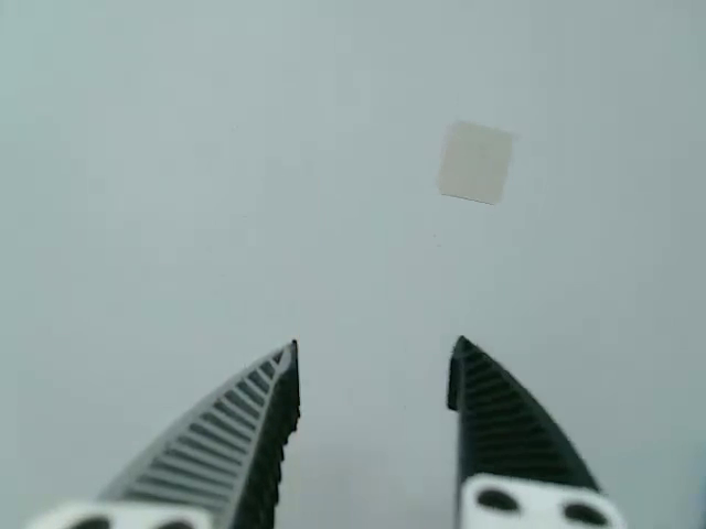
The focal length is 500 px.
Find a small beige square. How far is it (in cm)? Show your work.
Pixel: (474, 163)
Edge pixels: (467, 198), (482, 126)
Span in the image = √((482 − 467)² + (198 − 126)²) = 74 px
Actual span ≈ 5.8 cm
Depth = focal length × actual span / span in the image = 500 × 5.8 / 74 = 39.2 cm
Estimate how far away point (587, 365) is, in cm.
47.5
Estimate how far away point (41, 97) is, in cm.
33.5
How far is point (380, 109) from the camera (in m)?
0.382
